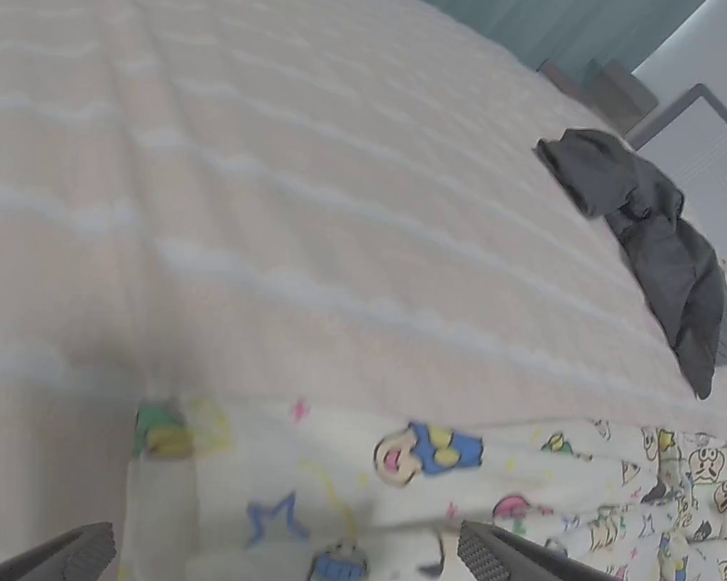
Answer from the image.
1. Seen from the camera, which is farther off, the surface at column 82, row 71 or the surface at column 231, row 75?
surface at column 231, row 75
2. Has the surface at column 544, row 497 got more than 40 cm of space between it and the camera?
No.
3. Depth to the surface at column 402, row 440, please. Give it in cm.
15.3
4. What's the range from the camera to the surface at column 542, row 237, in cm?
38.3
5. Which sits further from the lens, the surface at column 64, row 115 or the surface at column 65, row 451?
surface at column 64, row 115
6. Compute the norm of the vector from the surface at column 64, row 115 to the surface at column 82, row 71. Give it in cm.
5.6
